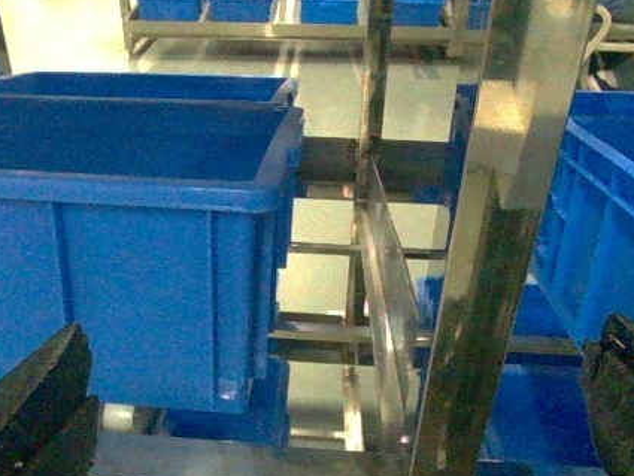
Depth of the spot at pixel (x=264, y=306) from the viewer?
426 millimeters.
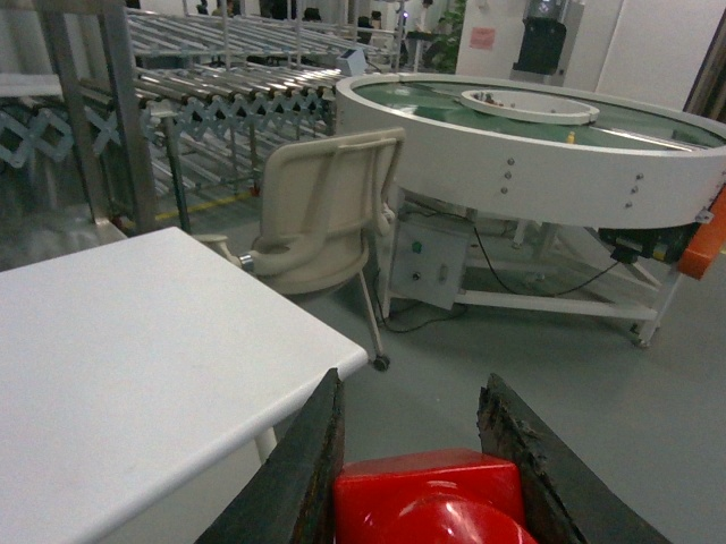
Depth of the spot at pixel (x=495, y=385) from the viewer?
89 millimeters.
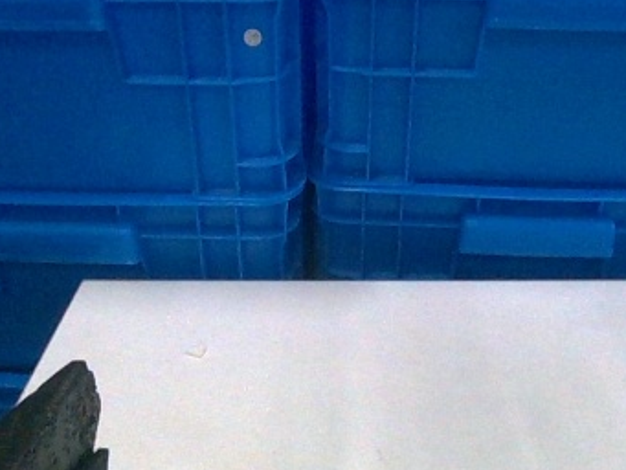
Depth of the spot at pixel (x=267, y=223) from the viewer?
494 millimeters.
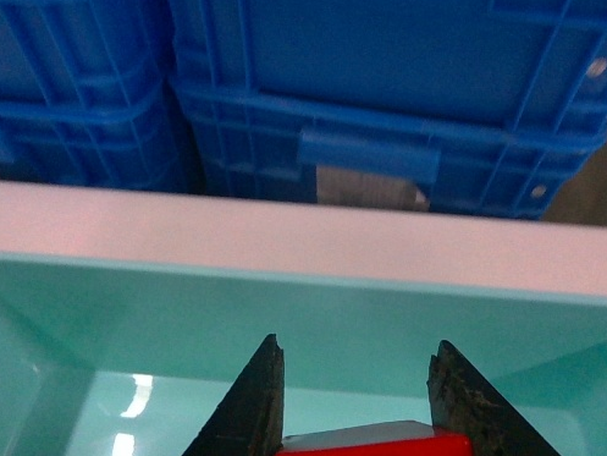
Depth of the pale turquoise blue box @ (x=25, y=342) from the viewer?
246 millimeters.
